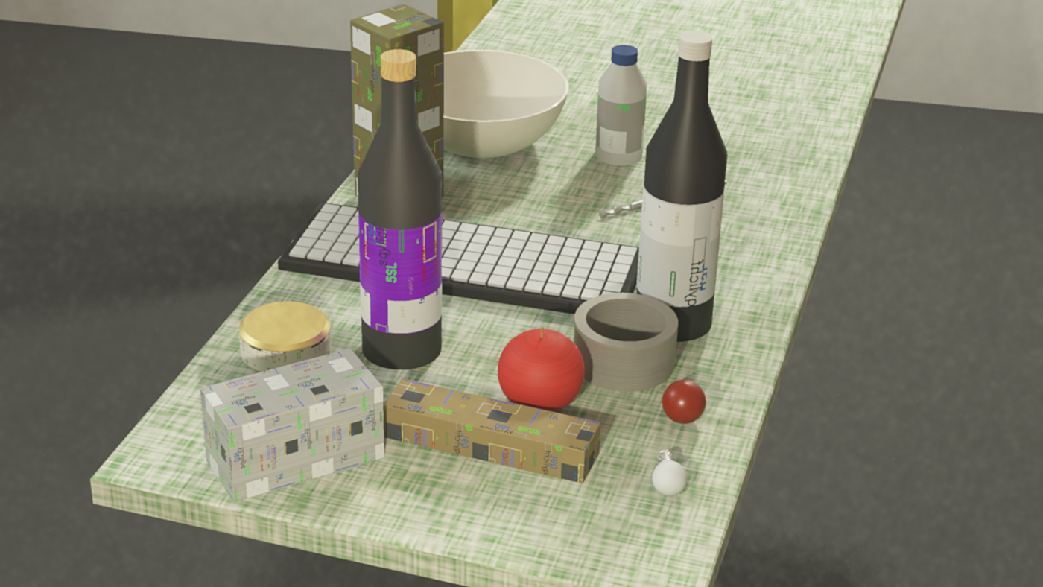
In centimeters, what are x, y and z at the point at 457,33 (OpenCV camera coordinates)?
(-11.8, -48.3, 333.4)

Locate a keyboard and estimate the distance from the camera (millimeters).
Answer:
(479, 261), 1820 millimeters

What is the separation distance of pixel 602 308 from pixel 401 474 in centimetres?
28.1

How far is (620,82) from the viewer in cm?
200.1

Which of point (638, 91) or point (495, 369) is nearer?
point (495, 369)

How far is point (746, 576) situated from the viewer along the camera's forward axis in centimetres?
272.5

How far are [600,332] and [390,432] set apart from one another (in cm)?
25.0

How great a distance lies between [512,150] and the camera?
2.027m

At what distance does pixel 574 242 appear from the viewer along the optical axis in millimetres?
1859

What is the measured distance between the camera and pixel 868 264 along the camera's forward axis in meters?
3.546

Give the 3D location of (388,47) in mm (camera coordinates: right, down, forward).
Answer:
(-136, -251, 1830)

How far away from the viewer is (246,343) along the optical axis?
1657 mm

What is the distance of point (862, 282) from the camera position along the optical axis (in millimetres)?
3485

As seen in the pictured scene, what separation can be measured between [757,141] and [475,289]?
492 millimetres

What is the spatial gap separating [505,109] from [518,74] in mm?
44

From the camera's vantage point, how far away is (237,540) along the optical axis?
9.085 ft

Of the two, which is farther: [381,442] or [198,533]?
[198,533]

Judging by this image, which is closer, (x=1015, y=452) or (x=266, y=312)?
(x=266, y=312)
